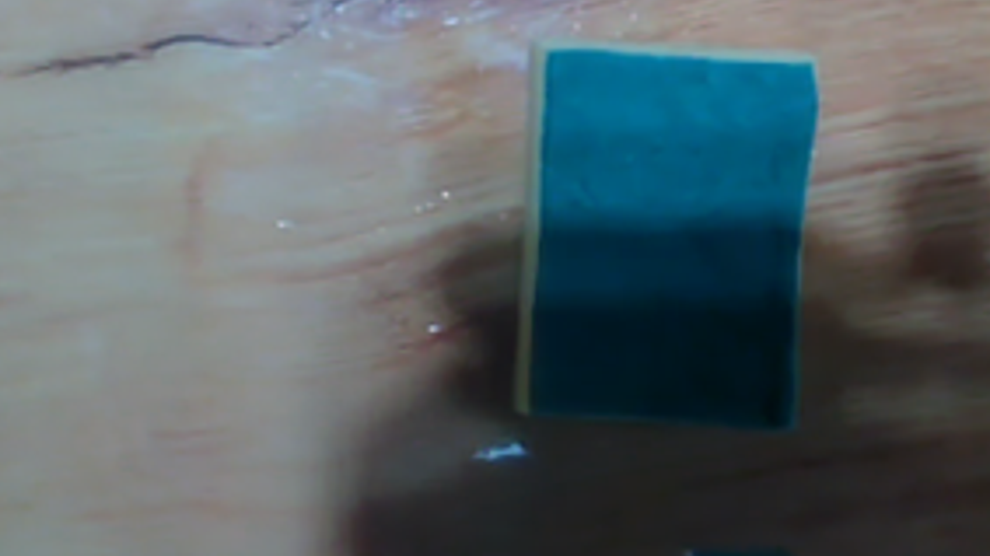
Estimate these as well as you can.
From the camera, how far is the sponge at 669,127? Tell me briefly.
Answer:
The estimated depth of the sponge at 669,127 from the camera is 414 millimetres.
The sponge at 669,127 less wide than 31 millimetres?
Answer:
Nope.
